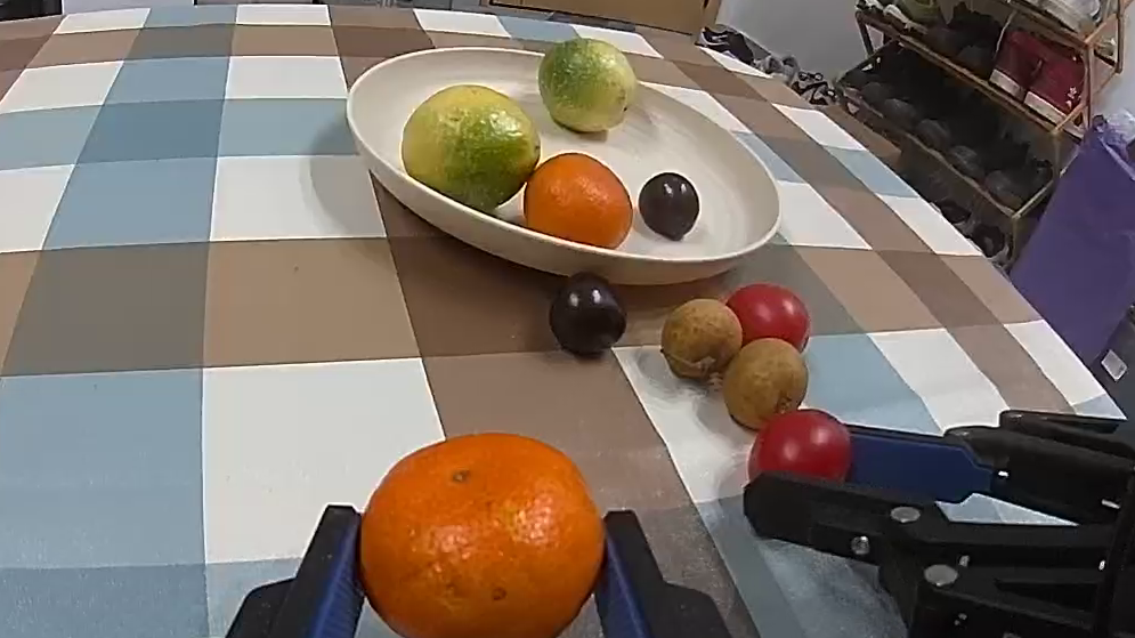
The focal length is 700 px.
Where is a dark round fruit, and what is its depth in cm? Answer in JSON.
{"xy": [584, 313], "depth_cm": 21.8}
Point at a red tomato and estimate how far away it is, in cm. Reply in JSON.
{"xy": [805, 441], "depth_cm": 18.0}
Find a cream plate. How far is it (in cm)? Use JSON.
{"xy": [659, 132], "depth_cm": 36.4}
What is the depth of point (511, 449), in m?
0.118
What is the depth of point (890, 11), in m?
1.348
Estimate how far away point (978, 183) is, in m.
1.243
